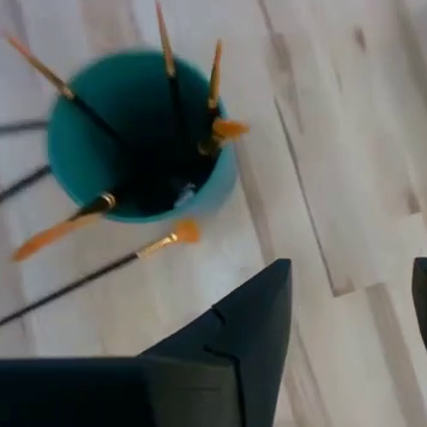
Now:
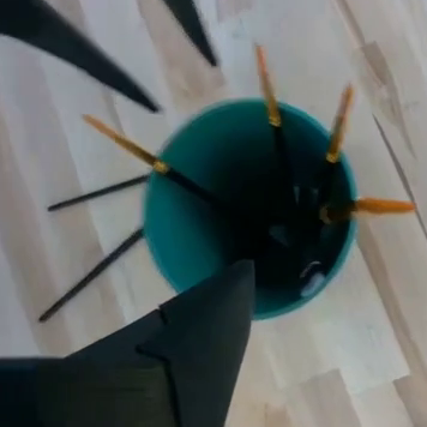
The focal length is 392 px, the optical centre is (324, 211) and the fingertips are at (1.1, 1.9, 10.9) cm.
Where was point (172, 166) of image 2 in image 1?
[77, 94]
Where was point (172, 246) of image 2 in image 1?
[72, 167]
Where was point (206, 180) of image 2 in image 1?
[109, 119]
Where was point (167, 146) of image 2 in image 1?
[76, 79]
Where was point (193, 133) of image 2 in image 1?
[101, 73]
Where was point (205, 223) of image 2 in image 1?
[104, 156]
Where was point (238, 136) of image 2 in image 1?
[141, 84]
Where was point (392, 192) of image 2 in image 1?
[283, 164]
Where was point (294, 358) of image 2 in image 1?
[177, 295]
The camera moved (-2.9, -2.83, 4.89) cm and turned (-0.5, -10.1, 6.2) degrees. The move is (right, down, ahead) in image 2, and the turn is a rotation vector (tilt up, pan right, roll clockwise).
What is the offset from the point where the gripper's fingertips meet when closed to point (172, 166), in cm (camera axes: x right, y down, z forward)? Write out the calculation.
Same point in image 1: (77, 94)
Lens distortion: small
Without the rotation = (77, 94) rotated by (0.5, 10.1, -6.2) degrees = (154, 122)
Parallax in y = 122 − 166 = -44 px
Pixels from centre = 122 − 211 = -89 px
Depth = (focal length × move down − pixels from centre × move ahead) ÷ parallax = (392 × (-2.83) − (-89) × 4.89) ÷ (-44) = (-1109.36 − (-435.21)) ÷ (-44) = -674.15 ÷ (-44) = 15.3 cm
Right of the camera = (x − centre x) × depth ÷ focal length = (172 − 324) × 15.3 ÷ 392 = -5.9 cm
Down from the camera = (y − centre y) × depth ÷ focal length = (166 − 211) × 15.3 ÷ 392 = -1.8 cm
Offset = (right, down, depth) − fingertips = (-5.9, -1.8, 15.3) − (1.1, 1.9, 10.9) = (-7.0, -3.7, 4.4) cm
Would the fingertips close on that exact spot? no
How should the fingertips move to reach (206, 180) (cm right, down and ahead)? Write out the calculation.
Same point in image 1: (109, 119)
Lens distortion: small
Without the rotation = (109, 119) rotated by (0.5, 10.1, -6.2) degrees = (183, 141)
Parallax in y = 141 − 180 = -39 px
Pixels from centre = 141 − 211 = -70 px
Depth = (focal length × move down − pixels from centre × move ahead) ÷ parallax = (392 × (-2.83) − (-70) × 4.89) ÷ (-39) = (-1109.36 − (-342.3)) ÷ (-39) = -767.06 ÷ (-39) = 19.7 cm
Right of the camera = (x − centre x) × depth ÷ focal length = (206 − 324) × 19.7 ÷ 392 = -5.9 cm
Down from the camera = (y − centre y) × depth ÷ focal length = (180 − 211) × 19.7 ÷ 392 = -1.6 cm
Offset = (right, down, depth) − fingertips = (-5.9, -1.6, 19.7) − (1.1, 1.9, 10.9) = (-7.0, -3.5, 8.8) cm
Would the fingertips close on that exact spot? no
